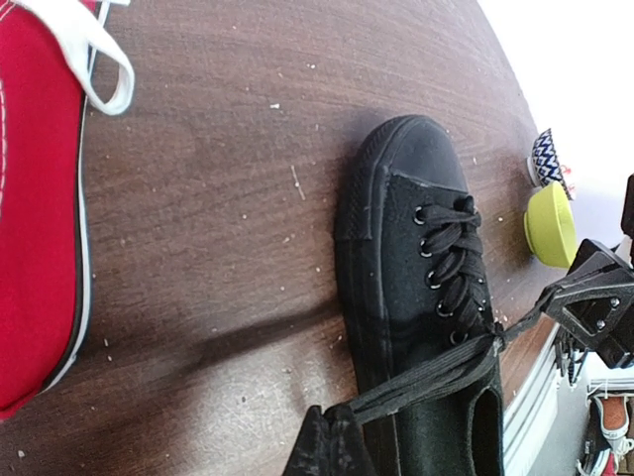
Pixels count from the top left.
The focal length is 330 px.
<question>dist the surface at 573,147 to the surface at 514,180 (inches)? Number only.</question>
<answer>13.3</answer>
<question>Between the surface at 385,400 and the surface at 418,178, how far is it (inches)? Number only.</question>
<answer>4.3</answer>
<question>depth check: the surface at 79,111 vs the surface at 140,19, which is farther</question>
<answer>surface at 140,19</answer>
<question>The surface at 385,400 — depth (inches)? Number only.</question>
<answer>4.2</answer>
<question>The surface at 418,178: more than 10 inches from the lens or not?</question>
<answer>no</answer>
